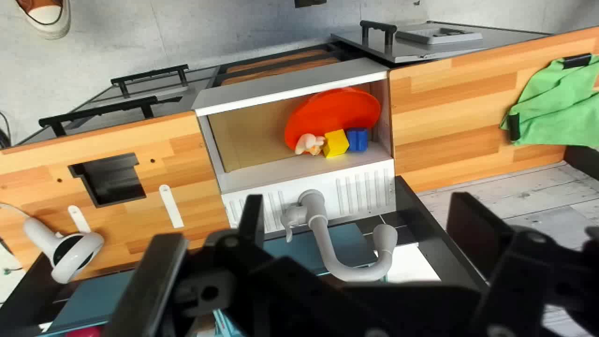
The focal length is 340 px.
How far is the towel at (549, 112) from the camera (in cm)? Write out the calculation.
True span ≈ 16.0 cm
Edges: (549, 62), (549, 144)
Span in pixels = 144 - 62 = 82 px
Distance = focal length * true span / span in pixels = 340 * 16.0 / 82 = 66.3 cm
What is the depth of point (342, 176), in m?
0.649
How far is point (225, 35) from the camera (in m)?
1.070
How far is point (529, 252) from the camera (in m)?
0.106
